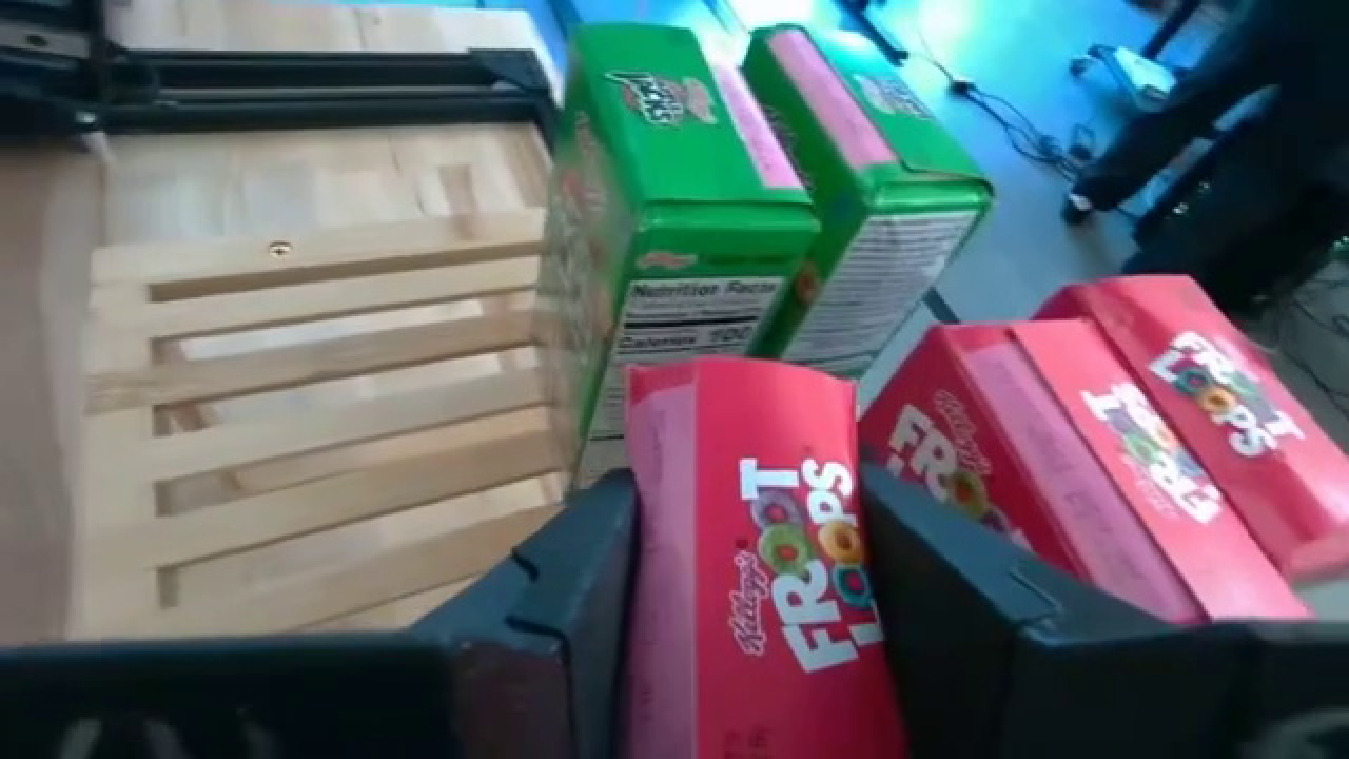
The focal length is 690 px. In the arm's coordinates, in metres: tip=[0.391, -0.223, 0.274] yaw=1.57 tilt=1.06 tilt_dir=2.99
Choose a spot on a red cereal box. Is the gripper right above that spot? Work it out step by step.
Red cereal box: pixel (770, 570)
Going straight down, the gripper lands at: (752, 495)
Error right in the picture ≈ -0.006 m, after correcting for the viewing angle (in raw pixels, the point is right of the landing spot)
Error up in the picture ≈ -0.021 m
Picture right, in the arm's axes = (cos(yaw), sin(yaw)) = (cos(1.57), sin(1.57)) = (0.001, 1.000)
Picture up, in the arm's axes = (-sin(yaw), cos(yaw)) = (-1.000, 0.001)
Move = error right × picture right + error up × picture up = -0.006 × (0.001, 1.000) + (-0.021) × (-1.000, 0.001) = (0.021, -0.006) m
New position = tip + move = (0.391, -0.223) + (0.021, -0.006) = (0.412, -0.229) m
Distance to move = √(0.021² + (-0.006)²) = 0.022 m
Lined up (within 0.02 m)? 0.022 ≥ 0.02, so no
